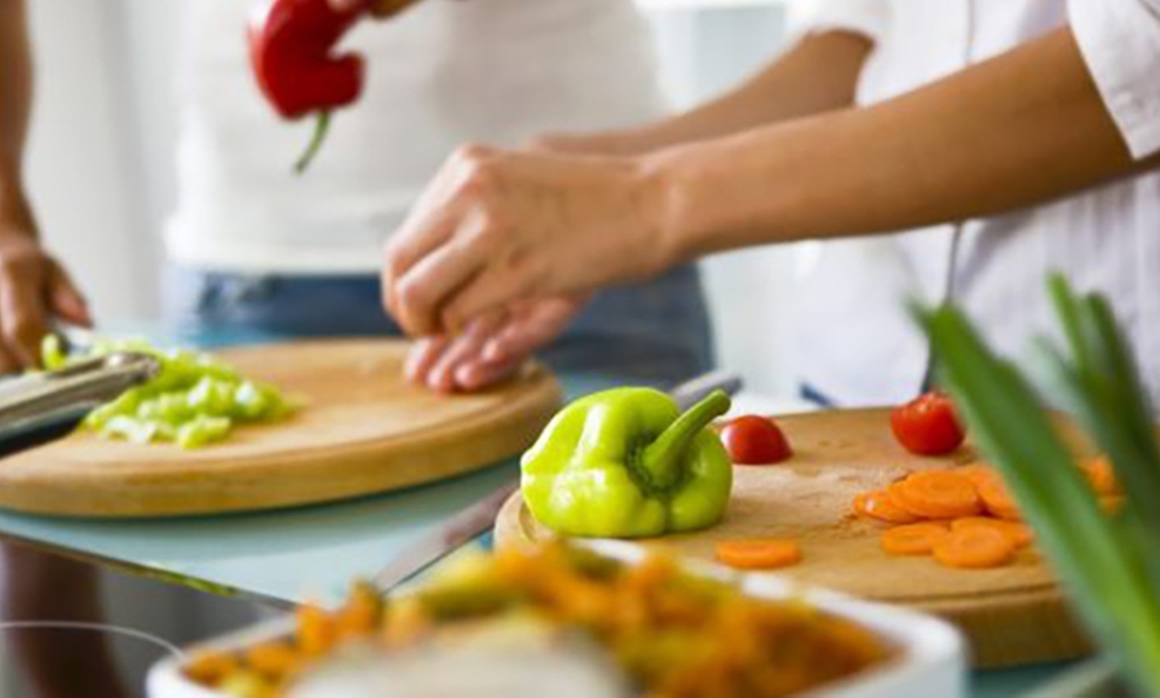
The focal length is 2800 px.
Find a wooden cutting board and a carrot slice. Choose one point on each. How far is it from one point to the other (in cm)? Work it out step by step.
Wooden cutting board: pixel (852, 545), depth ≈ 111.8 cm
Carrot slice: pixel (759, 553), depth ≈ 110.1 cm
Difference across the image ≈ 3.8 cm
Depth difference = 111.8 − 110.1 = 1.7 cm
Total distance = √(difference across the image² + depth difference²) = √(3.8² + 1.7²) = 4.2 cm
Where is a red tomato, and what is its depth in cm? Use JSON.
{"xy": [755, 441], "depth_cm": 125.6}
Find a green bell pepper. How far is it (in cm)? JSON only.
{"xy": [628, 465], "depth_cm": 117.1}
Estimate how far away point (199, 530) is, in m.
1.317
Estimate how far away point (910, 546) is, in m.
1.097
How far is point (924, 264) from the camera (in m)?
1.535
